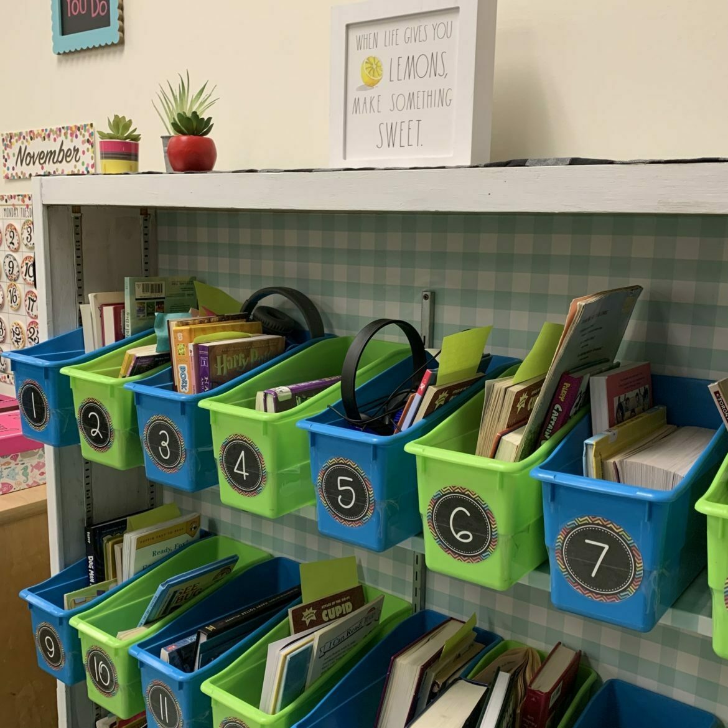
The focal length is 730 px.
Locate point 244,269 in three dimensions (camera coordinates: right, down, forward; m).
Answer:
(-0.27, -0.21, 1.64)

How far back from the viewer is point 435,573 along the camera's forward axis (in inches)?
56.3

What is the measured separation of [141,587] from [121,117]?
3.42ft

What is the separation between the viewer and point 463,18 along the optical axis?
108cm

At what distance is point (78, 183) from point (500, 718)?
46.9 inches

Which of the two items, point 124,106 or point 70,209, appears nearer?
point 70,209

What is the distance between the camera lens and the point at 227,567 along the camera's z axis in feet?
5.21

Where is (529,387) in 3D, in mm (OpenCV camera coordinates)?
(220, 31, 974)

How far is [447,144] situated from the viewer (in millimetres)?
1112

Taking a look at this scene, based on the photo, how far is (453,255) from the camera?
1.32 meters

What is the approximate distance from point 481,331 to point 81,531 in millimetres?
1106

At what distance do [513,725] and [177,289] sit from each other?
3.45 feet

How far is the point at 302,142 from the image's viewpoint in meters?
1.53

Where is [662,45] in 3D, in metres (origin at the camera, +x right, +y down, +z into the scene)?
(0.44, -0.47, 1.08)

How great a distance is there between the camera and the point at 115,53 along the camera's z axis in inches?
73.0

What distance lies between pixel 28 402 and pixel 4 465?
73cm

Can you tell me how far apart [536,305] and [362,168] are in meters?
0.40

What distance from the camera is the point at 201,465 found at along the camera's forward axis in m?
1.25

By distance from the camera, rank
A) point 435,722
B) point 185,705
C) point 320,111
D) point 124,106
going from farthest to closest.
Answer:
point 124,106 → point 320,111 → point 185,705 → point 435,722

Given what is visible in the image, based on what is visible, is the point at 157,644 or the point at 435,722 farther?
the point at 157,644

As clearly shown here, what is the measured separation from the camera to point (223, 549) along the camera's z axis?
1732mm

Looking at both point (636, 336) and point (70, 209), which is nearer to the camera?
point (636, 336)

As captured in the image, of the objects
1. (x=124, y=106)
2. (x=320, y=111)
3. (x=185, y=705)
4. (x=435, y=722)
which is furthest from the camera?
(x=124, y=106)
